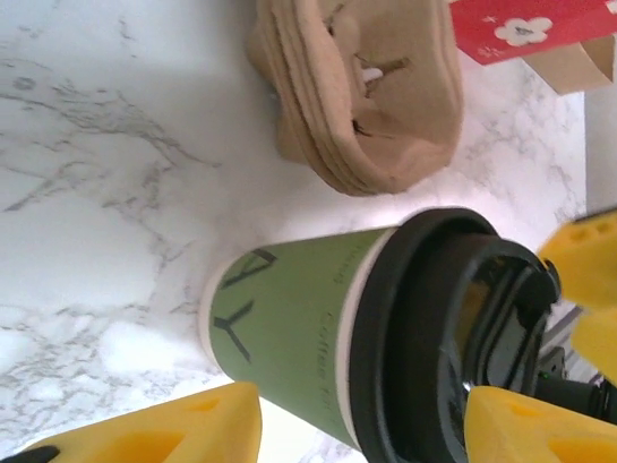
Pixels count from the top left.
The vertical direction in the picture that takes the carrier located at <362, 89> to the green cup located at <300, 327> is down.
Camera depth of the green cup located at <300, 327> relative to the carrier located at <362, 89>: closer.
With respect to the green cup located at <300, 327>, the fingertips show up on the right side of the frame.
